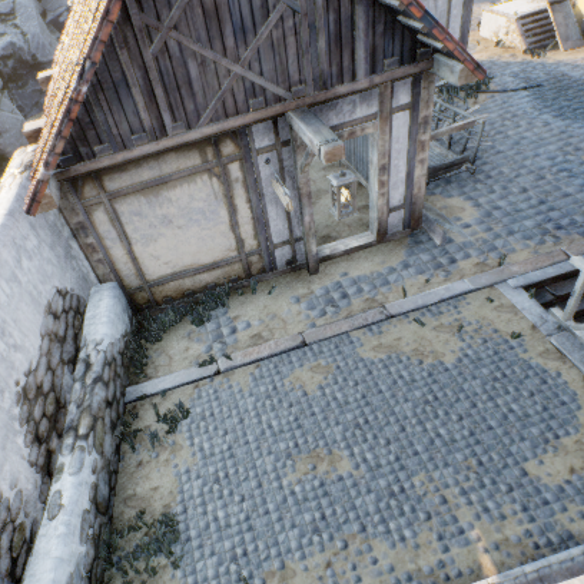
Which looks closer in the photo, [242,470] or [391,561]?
[391,561]

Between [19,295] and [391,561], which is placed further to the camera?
[19,295]

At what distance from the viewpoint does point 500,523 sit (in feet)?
16.8

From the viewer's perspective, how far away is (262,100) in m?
6.29

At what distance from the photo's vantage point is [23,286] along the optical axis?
554cm

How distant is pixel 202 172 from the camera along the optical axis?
273 inches

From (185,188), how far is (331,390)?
12.3ft

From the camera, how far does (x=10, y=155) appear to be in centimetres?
1282

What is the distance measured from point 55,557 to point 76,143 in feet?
16.1

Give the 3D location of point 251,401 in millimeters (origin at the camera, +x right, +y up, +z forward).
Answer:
(-617, -1628, 6623)

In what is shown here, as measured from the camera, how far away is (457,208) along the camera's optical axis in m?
9.46

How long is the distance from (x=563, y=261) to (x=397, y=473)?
471 centimetres

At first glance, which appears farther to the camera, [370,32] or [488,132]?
[488,132]

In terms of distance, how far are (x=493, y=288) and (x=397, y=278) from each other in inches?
58.6

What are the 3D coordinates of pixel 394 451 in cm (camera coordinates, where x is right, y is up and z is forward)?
(128, -204, 584)

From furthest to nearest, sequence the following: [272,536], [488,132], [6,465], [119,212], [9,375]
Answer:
[488,132] → [119,212] → [272,536] → [9,375] → [6,465]

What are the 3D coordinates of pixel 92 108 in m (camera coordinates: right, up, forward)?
(-2.50, 2.27, 5.66)

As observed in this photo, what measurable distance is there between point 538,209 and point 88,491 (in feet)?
29.2

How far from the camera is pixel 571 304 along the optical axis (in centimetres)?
661

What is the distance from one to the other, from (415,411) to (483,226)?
4291mm

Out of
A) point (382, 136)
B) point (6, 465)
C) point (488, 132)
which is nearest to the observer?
point (6, 465)

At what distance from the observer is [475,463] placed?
18.5 feet

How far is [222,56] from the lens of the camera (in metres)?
5.83
